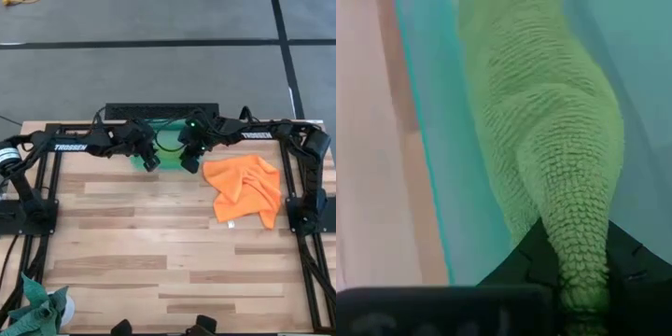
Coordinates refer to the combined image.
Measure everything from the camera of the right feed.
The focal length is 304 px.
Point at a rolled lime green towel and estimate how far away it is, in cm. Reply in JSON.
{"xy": [548, 140], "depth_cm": 8.8}
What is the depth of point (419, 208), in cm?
16.7
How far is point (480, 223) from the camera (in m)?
0.158
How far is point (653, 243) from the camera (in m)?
0.139
